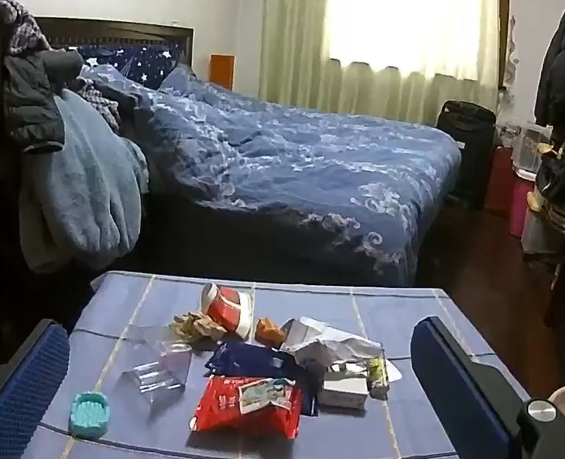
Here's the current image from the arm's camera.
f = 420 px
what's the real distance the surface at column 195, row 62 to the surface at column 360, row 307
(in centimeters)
Somewhere around 311 centimeters.
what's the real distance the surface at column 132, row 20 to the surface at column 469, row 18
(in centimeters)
Somewhere around 257 centimeters.
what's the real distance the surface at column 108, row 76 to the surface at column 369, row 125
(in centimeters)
Somewhere around 138 centimeters.
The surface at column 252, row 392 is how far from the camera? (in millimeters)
Its depth is about 399 millimeters.
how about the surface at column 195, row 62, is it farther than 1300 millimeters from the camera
yes
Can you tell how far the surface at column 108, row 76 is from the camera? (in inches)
Roughly 42 inches from the viewpoint.
